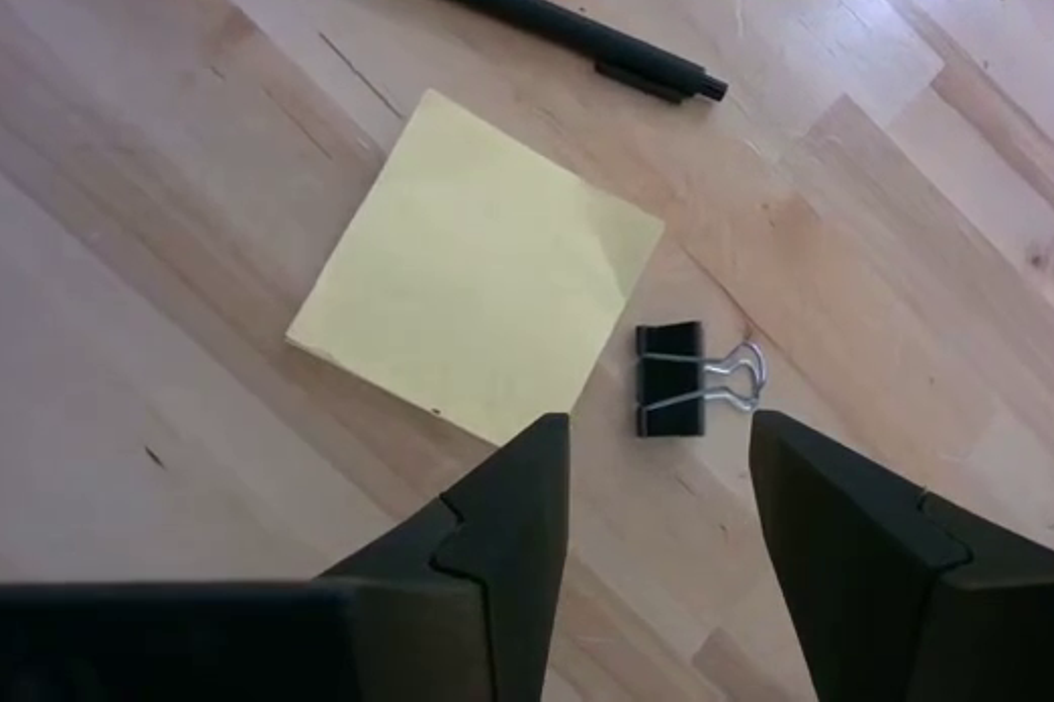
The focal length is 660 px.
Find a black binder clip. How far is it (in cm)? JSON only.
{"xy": [676, 365], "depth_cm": 19.0}
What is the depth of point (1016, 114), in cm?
25.0
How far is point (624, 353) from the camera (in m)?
0.197
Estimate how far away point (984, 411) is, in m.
0.223
